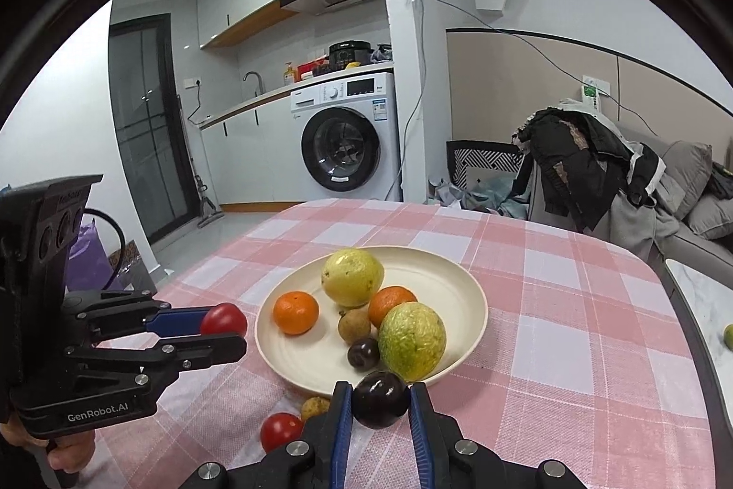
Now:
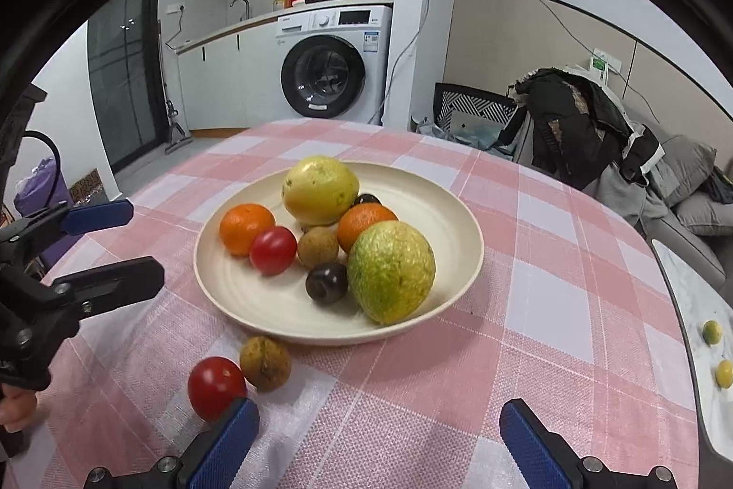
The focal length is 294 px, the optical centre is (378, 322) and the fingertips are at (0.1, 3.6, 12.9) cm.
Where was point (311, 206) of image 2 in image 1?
[346, 292]
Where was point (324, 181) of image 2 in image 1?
[355, 271]
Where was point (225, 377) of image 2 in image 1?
[291, 427]
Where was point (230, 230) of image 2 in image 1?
[282, 314]
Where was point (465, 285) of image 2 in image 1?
[473, 345]
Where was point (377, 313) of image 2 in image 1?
[402, 373]
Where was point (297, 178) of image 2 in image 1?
[333, 269]
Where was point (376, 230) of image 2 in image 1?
[396, 311]
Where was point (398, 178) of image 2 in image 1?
[416, 257]
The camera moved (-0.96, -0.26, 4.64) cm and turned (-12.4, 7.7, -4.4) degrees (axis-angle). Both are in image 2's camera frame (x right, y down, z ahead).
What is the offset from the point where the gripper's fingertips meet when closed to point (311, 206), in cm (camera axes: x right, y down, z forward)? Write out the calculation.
Same point in image 1: (346, 292)
Lens distortion: too large to triangulate
Depth by eye ~ 18.9 cm
Right of the camera ~ -4.6 cm
Down from the camera ~ -8.0 cm
From the fingertips = (right, down, depth) - fingertips = (-4.6, -8.0, 18.9) - (0.1, 3.6, 12.9) = (-4.7, -11.6, 6.0) cm
Between the fingers? no
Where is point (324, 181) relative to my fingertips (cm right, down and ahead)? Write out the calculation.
Same point in image 1: (355, 271)
Lens distortion: too large to triangulate
Depth by eye ~ 18.3 cm
Right of the camera ~ -3.7 cm
Down from the camera ~ -9.7 cm
From the fingertips = (right, down, depth) - fingertips = (-3.7, -9.7, 18.3) - (0.1, 3.6, 12.9) = (-3.8, -13.3, 5.4) cm
Between the fingers? no
